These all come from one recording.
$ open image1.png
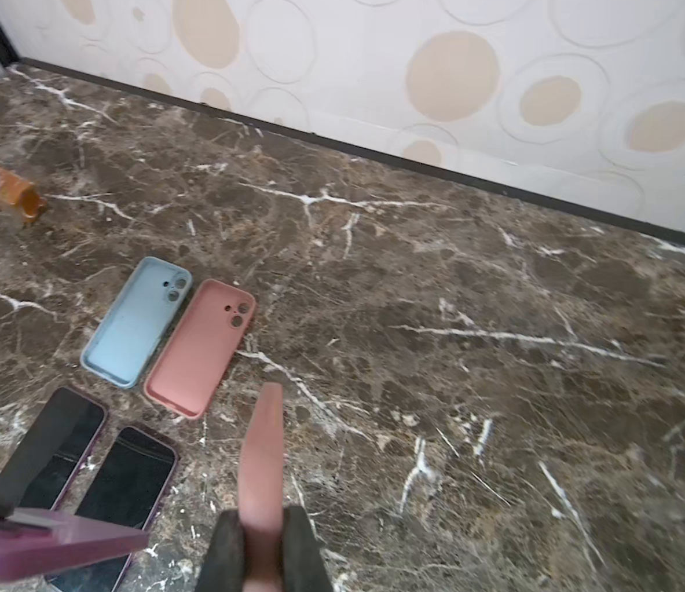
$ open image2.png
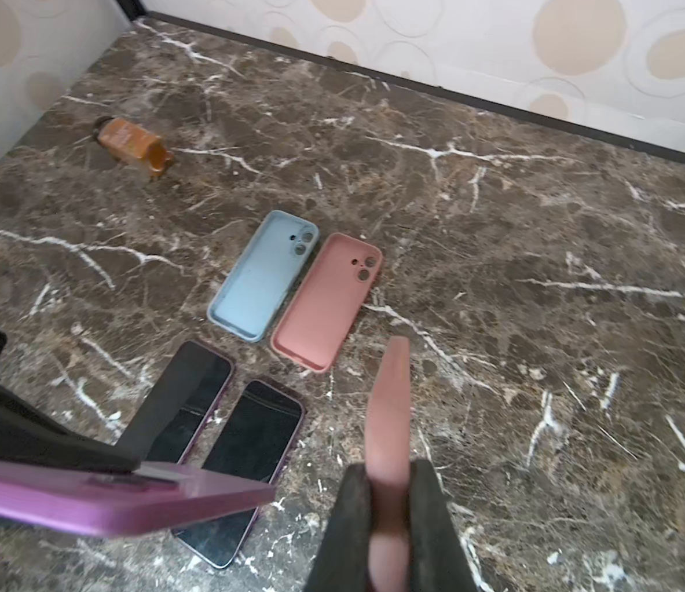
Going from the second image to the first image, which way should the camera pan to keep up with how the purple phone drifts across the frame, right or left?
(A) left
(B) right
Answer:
A
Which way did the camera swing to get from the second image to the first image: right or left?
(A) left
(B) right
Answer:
B
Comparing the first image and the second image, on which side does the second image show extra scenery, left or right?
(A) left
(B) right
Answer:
A
